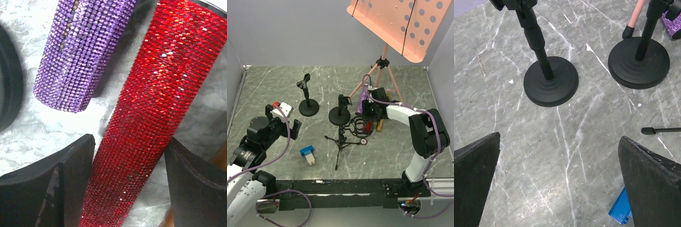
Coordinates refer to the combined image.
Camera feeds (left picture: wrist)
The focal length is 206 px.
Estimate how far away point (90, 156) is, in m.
0.13
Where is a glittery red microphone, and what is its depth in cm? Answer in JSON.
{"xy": [163, 94], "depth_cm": 9.9}
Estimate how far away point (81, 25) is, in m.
0.10
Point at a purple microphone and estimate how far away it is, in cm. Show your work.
Pixel: (78, 52)
Opposite edges: (49, 32), (108, 60)
Size in the image = √((108 − 49)² + (60 − 32)²) = 65 px
True size ≈ 3.5 cm
Distance from the camera = focal length × true size / size in the image = 206 × 3.5 / 65 = 11.1 cm
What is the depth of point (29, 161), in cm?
18.2
